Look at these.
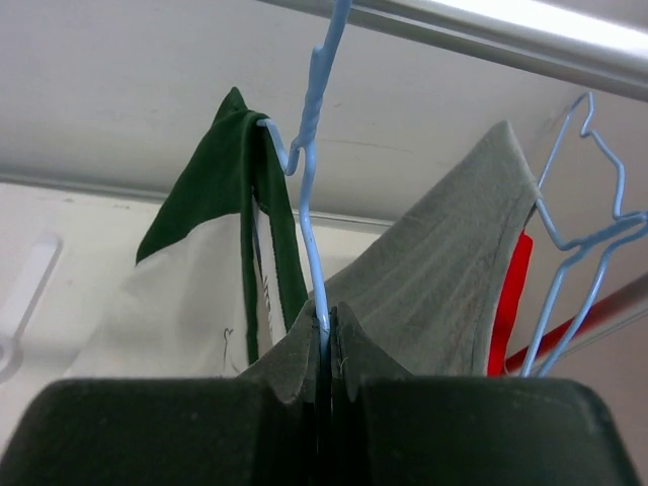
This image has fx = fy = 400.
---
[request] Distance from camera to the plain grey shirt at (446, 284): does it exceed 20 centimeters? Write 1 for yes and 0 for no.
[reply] 1
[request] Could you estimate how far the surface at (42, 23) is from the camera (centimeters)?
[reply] 49.2
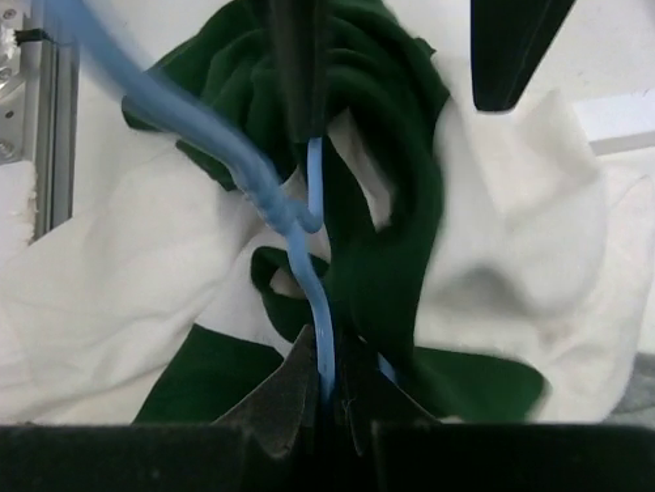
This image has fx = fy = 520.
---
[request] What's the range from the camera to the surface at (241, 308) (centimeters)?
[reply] 25.7
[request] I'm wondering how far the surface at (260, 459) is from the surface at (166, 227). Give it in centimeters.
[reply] 28.3
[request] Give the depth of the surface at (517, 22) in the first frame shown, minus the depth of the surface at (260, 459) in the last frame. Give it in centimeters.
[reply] 8.2
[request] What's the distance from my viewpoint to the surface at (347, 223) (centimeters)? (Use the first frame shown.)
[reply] 75.2
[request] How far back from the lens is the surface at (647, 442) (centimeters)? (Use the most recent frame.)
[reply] 3.3
